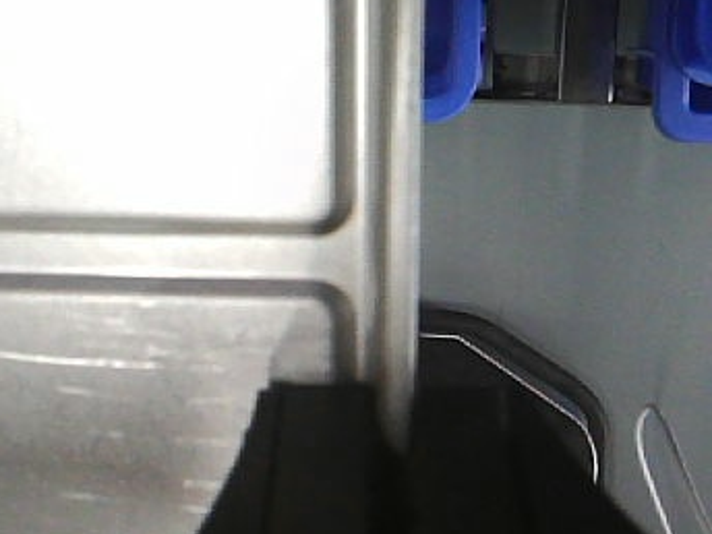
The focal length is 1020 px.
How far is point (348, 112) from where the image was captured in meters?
0.122

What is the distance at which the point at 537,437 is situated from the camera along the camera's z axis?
0.339ft

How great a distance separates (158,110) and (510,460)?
58 mm

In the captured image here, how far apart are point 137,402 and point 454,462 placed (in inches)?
1.94

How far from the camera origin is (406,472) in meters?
0.100

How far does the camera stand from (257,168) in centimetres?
12.3

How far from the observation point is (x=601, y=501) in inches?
3.63

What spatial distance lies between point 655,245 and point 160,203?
3.176 ft

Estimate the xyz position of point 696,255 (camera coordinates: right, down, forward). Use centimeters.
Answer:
(34.4, -1.2, 103.3)

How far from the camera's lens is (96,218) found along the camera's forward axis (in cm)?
12.5

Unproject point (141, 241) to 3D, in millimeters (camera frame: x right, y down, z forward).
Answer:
(-26, -3, 126)

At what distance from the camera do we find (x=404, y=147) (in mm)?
123

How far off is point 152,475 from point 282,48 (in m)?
0.058

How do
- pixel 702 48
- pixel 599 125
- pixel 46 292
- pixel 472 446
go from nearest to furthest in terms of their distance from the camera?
1. pixel 472 446
2. pixel 46 292
3. pixel 702 48
4. pixel 599 125

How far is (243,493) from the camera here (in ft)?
0.319

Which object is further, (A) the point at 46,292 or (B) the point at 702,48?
(B) the point at 702,48

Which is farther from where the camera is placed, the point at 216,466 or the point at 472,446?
the point at 216,466

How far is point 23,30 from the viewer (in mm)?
121

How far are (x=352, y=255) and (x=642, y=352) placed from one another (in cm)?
98.3

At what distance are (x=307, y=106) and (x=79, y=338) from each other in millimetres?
41

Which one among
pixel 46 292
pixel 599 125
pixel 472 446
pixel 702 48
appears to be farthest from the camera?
pixel 599 125

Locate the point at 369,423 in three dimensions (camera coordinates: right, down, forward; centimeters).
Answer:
(0.1, 1.6, 10.9)
